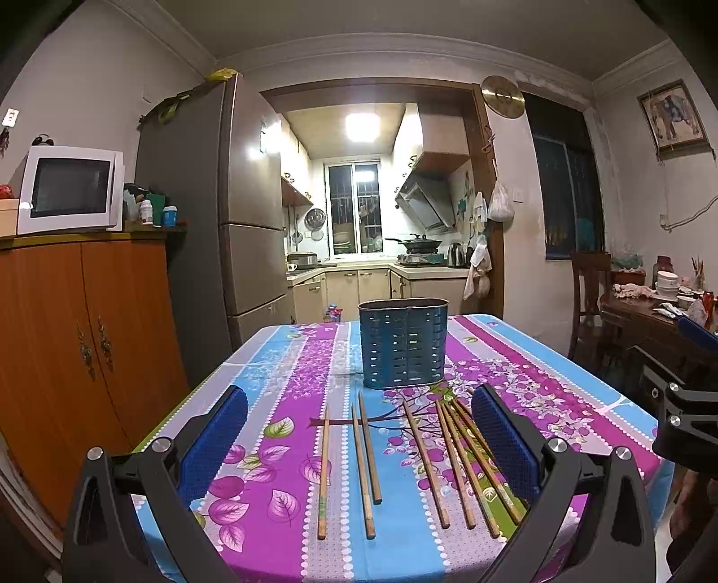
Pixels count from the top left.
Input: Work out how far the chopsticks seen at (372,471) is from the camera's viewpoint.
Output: Approximately 26.4 cm.
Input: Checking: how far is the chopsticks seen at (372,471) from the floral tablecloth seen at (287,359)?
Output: 39.1 cm
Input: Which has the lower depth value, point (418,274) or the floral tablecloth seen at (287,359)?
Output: Pretty sure it's the floral tablecloth seen at (287,359).
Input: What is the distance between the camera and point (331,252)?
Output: Around 375.9 cm.
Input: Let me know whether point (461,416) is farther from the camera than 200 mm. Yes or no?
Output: yes
